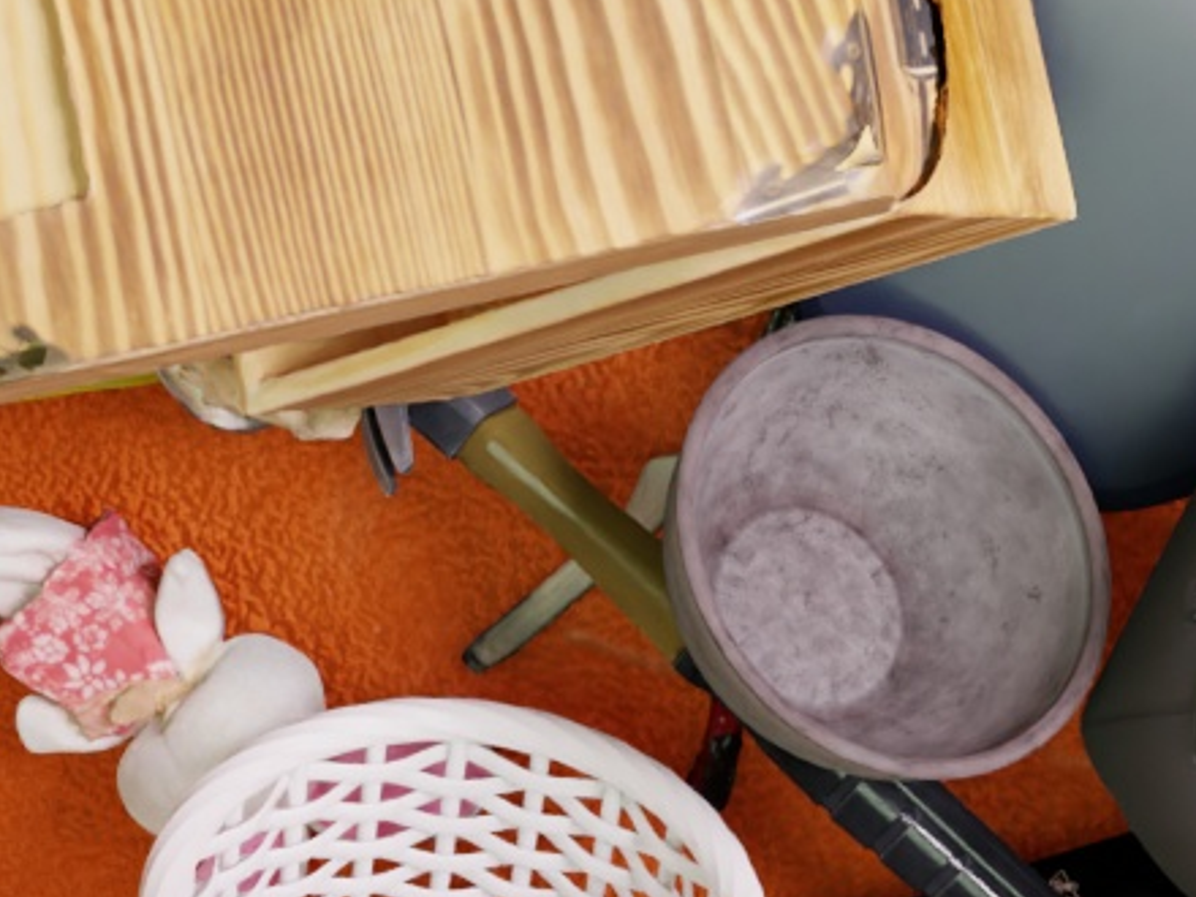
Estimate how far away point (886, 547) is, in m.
0.727
